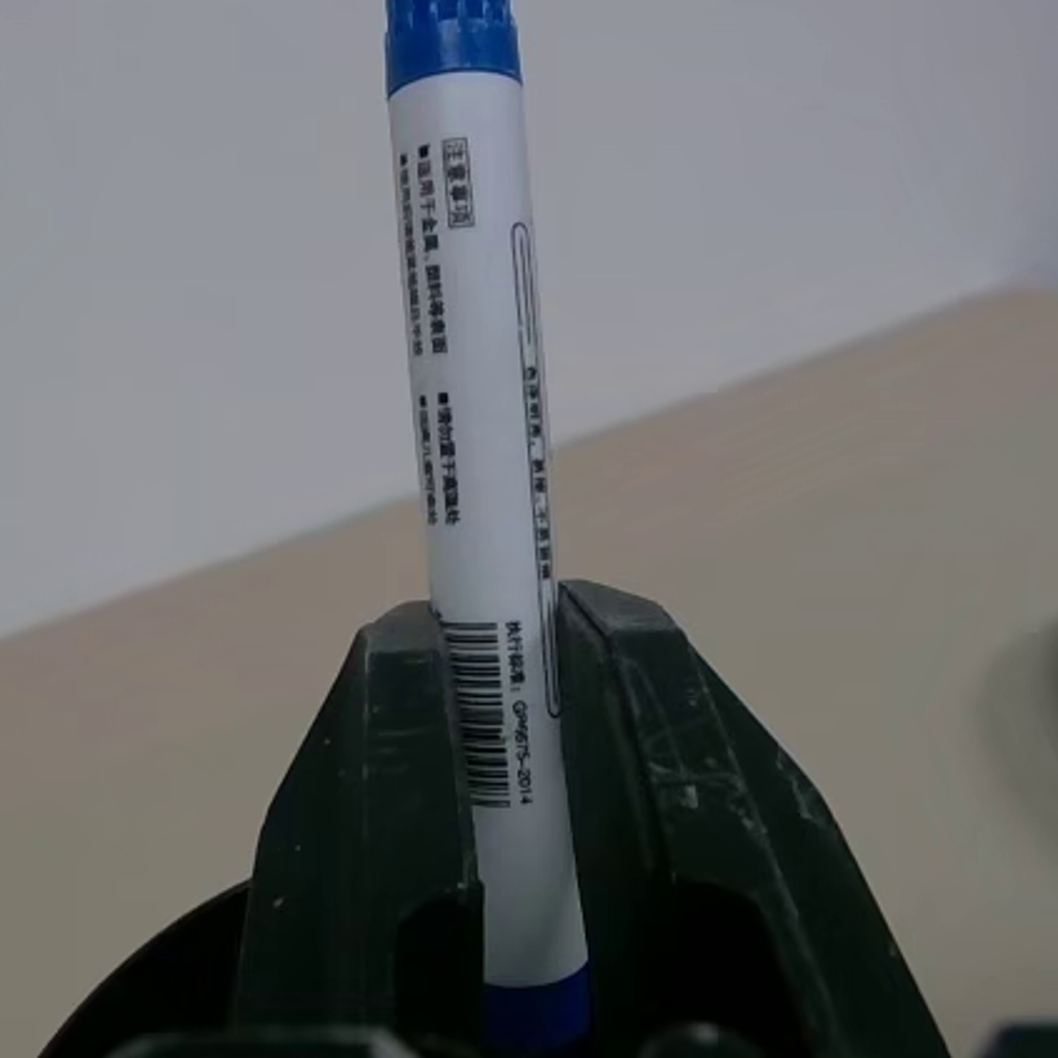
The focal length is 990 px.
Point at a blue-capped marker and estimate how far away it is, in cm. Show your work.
Pixel: (466, 243)
Edge pixels: (420, 486), (545, 476)
Apparent size = sqrt((545 - 420)**2 + (486 - 476)**2) = 125 px
Actual size ~ 1.2 cm
Distance = focal length * actual size / apparent size = 990 * 1.2 / 125 = 9.5 cm
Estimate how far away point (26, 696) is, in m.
0.46
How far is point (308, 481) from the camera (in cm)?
57.9
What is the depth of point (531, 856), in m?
0.09
